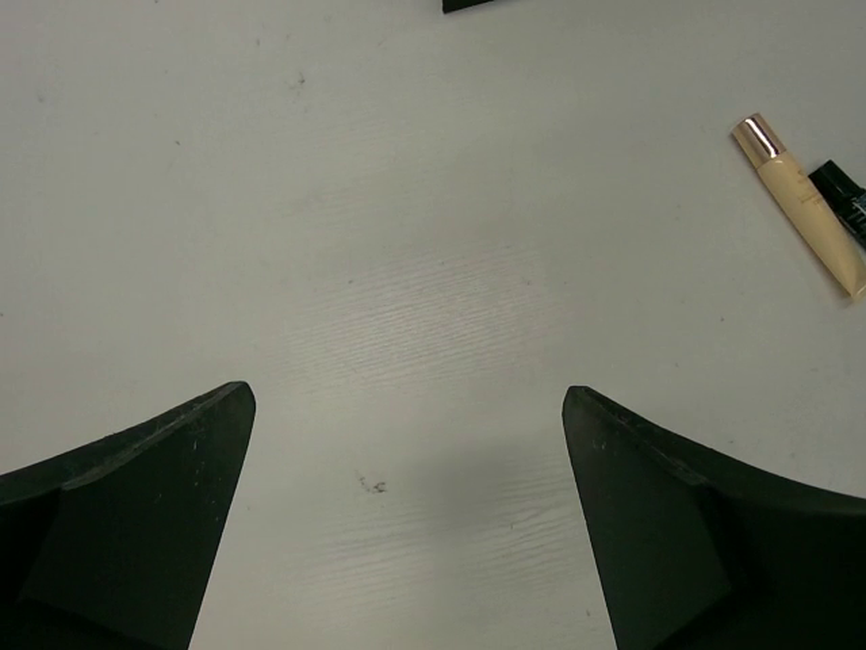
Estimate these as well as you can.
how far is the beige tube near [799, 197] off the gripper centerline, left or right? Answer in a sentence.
It's 8.8 inches to the right.
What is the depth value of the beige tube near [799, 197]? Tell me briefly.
12.1 inches or so.
